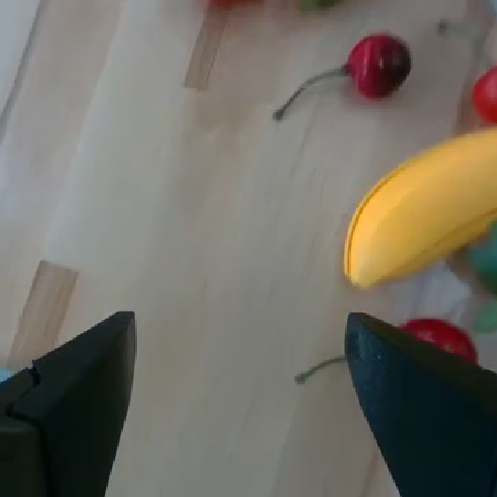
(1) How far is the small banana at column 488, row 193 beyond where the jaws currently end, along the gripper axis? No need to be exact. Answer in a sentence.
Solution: Measured along the approach axis, the fingertips are short of the small banana at column 488, row 193 by 4 cm.
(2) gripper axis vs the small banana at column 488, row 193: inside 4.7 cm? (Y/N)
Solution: N
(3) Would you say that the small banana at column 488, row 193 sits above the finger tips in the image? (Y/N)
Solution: Y.
